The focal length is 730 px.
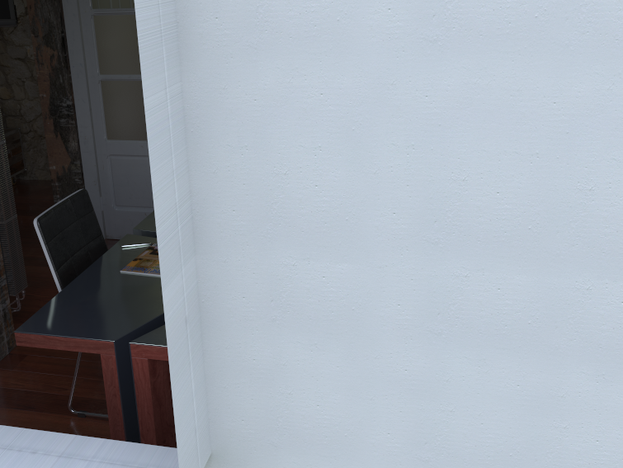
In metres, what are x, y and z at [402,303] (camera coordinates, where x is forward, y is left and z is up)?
(1.71, -0.21, -0.16)

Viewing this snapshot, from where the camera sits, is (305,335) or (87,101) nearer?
(305,335)

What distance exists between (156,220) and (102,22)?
3.53 m

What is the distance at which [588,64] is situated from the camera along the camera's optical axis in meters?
1.43

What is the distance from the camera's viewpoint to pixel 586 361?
167cm

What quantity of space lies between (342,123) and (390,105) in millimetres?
112

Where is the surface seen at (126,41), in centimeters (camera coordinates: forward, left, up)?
(463, 121, 125)

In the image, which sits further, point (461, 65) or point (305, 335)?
point (305, 335)

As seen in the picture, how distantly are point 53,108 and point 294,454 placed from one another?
12.3ft

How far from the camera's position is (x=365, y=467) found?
1.90 m

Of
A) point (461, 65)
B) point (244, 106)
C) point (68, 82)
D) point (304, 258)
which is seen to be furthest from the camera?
point (68, 82)

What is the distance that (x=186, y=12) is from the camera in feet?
5.09

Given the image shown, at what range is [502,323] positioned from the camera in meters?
1.68

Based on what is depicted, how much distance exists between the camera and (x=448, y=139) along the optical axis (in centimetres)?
155

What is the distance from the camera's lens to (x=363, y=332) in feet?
5.77

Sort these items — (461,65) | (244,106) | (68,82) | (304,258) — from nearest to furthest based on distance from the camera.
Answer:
(461,65) < (244,106) < (304,258) < (68,82)

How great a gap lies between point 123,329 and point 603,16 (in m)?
1.92

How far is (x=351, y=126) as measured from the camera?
158cm

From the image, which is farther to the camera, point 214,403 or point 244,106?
point 214,403

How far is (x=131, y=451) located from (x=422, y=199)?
105 cm

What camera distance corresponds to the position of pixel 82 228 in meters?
3.30

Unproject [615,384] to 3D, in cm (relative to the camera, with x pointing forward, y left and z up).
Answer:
(168, -67, -33)

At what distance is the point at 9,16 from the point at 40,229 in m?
3.66
